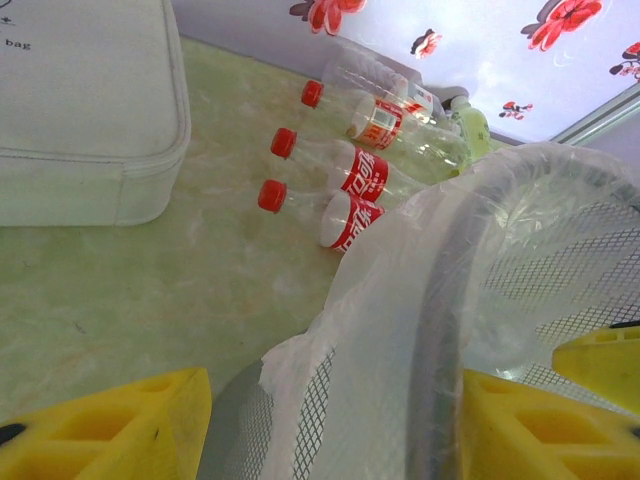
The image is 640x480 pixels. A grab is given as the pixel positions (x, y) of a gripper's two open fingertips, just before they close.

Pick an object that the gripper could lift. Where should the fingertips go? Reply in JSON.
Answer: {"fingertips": [[242, 198], [284, 211]]}

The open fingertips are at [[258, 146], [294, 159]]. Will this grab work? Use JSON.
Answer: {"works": true}

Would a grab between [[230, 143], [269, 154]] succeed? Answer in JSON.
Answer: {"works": false, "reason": "finger_hits_object"}

